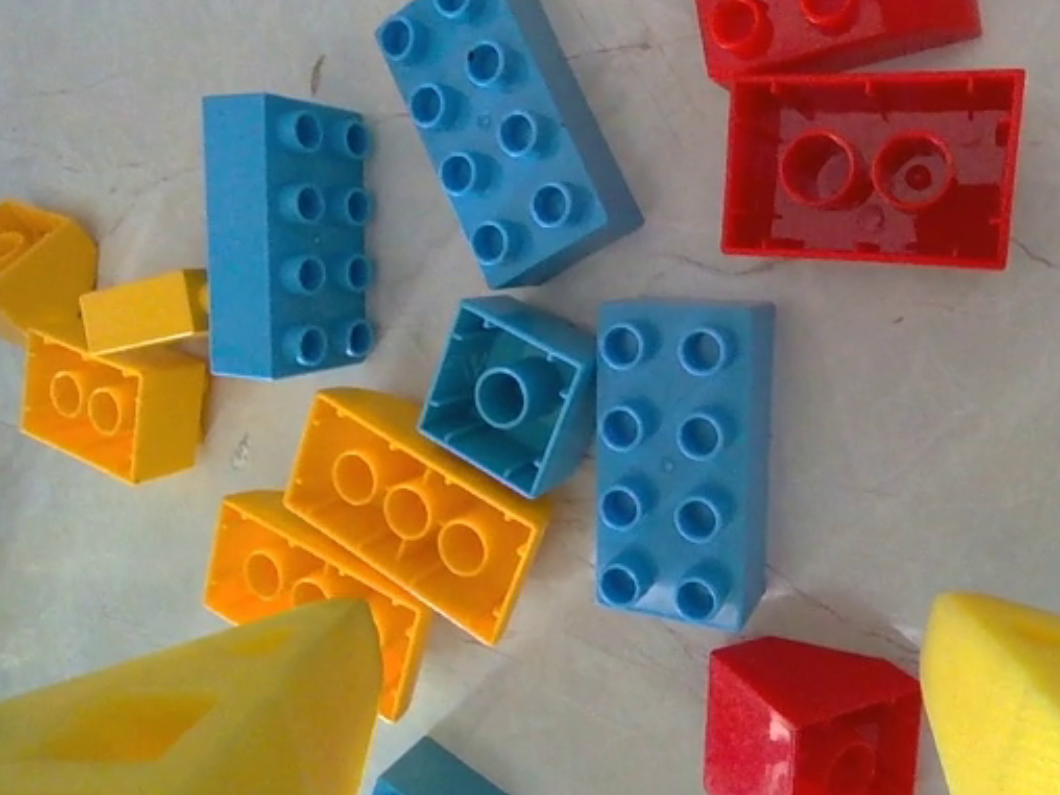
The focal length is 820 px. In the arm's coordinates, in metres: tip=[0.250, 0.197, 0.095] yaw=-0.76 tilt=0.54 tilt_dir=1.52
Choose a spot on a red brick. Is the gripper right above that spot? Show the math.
Red brick: pixel (802, 729)
Spot straight below the gripper: (794, 476)
Error right in the image ~ 0.007 m
Error up in the image ~ -0.039 m
Image right, in the arm's axes = (cos(yaw), sin(yaw)) = (cos(-0.76), sin(-0.76)) = (0.725, -0.689)
Image up, in the arm's axes = (-sin(yaw), cos(yaw)) = (0.689, 0.725)
Move = error right * image right + error up * image up = 0.007 * (0.725, -0.689) + (-0.039) * (0.689, 0.725) = (-0.022, -0.033) m
Target = tip + move = (0.250, 0.197) + (-0.022, -0.033) = (0.228, 0.164) m
Distance to move = sqrt((-0.022)**2 + (-0.033)**2) = 0.040 m
Lined up (within 0.02 m)? 0.040 >= 0.02, so no
